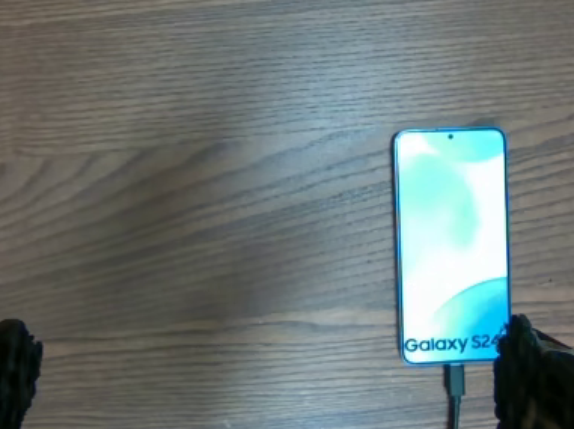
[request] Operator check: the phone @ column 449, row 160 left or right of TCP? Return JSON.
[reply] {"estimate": "right"}
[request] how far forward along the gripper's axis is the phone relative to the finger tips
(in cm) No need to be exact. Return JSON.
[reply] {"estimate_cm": 23}
